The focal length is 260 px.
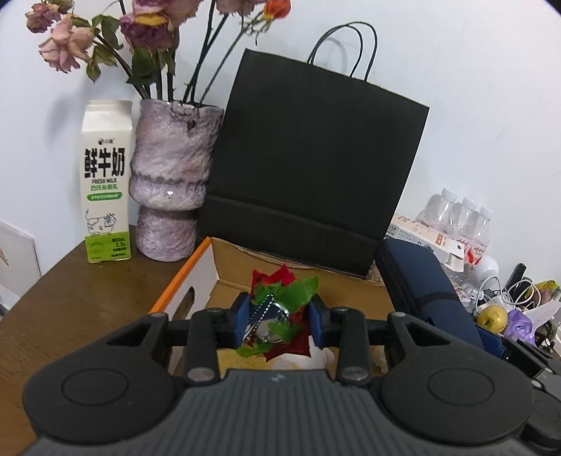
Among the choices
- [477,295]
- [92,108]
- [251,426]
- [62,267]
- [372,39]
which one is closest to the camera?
[251,426]

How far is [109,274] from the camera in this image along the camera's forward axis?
1.039 feet

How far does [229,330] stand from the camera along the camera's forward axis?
98 millimetres

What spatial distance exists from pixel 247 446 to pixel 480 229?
58.8 centimetres

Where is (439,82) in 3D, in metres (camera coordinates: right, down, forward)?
(0.293, -0.277, 0.352)

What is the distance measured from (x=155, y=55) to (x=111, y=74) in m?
0.24

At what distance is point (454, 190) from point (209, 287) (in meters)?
0.48

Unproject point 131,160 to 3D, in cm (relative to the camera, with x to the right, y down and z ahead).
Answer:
(-20.3, -10.2, 30.9)

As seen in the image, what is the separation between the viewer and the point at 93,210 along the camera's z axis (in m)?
0.29

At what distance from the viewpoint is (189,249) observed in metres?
0.40

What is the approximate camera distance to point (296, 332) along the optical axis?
13.7 centimetres

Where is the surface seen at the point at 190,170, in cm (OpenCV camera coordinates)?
(-11.6, -8.3, 32.3)

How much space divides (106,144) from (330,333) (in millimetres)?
328

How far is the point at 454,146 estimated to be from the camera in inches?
15.73

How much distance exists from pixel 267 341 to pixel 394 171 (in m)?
0.27

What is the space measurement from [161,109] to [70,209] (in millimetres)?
405

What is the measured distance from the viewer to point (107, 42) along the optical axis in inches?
8.85

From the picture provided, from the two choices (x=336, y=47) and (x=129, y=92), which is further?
(x=129, y=92)

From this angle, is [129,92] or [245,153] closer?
[245,153]

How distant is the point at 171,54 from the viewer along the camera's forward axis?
0.23 m

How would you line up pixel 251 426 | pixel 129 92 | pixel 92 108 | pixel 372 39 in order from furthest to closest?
pixel 129 92, pixel 372 39, pixel 92 108, pixel 251 426

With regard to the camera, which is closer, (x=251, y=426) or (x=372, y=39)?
(x=251, y=426)

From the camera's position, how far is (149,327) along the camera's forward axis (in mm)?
83
